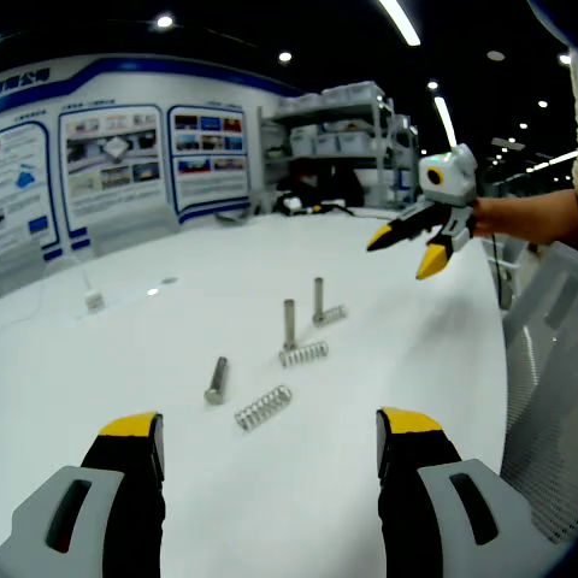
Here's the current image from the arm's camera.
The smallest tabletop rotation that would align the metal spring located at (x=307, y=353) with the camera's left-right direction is 22°.
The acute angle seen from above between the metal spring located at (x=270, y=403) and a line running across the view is 46°.
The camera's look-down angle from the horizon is 23°.
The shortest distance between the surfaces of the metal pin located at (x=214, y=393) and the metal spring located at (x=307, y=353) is 5.5 cm.
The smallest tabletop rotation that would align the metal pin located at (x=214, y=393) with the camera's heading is 10°.
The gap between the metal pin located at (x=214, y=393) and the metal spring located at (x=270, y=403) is 2.7 cm.
